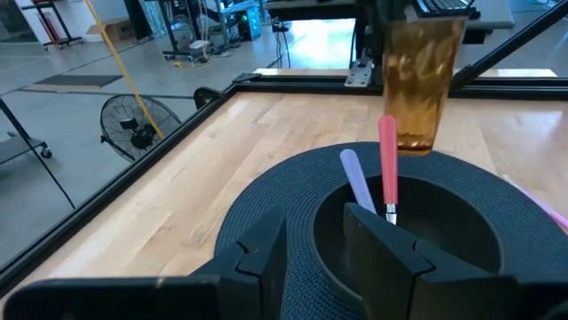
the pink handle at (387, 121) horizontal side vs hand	right
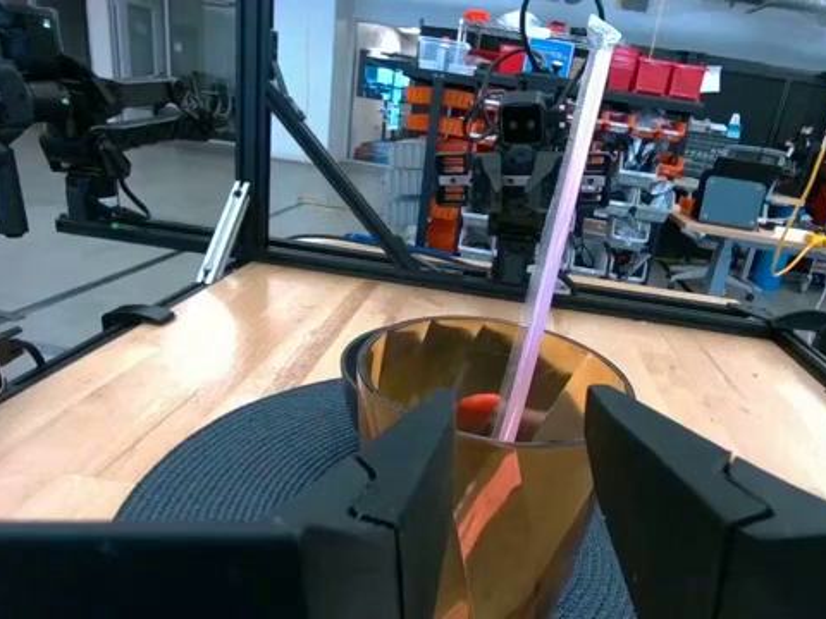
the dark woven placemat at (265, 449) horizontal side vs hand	left
